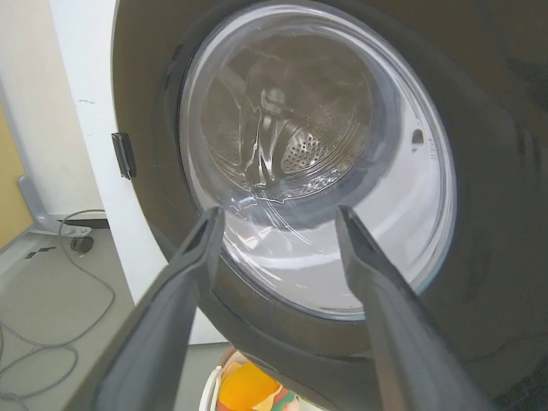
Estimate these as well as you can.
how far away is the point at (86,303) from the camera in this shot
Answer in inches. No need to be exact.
30 in
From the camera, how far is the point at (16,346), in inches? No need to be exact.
25 in
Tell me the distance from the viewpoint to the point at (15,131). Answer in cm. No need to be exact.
86 cm
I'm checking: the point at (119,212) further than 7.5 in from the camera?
yep
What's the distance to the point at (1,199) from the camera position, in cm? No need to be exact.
83 cm
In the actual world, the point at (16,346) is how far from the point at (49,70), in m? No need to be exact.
0.74 m
